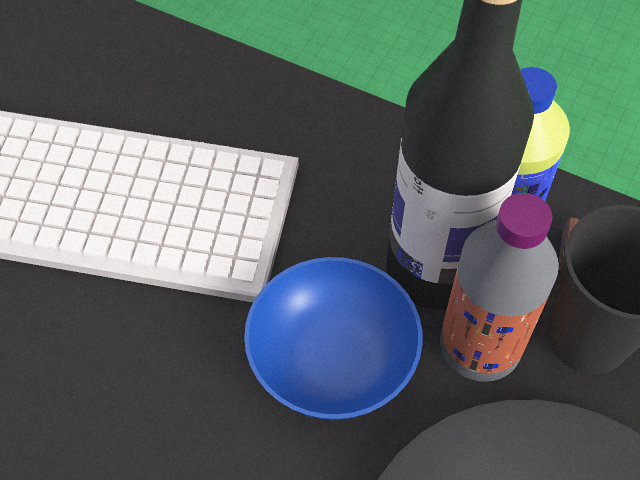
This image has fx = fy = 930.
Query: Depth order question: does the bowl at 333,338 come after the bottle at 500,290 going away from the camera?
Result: yes
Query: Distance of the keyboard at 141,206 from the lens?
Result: 71.7 centimeters
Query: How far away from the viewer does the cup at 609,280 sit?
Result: 66.2 centimeters
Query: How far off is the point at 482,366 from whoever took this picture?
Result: 63.8 centimeters
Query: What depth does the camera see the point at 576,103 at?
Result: 168.7 centimeters
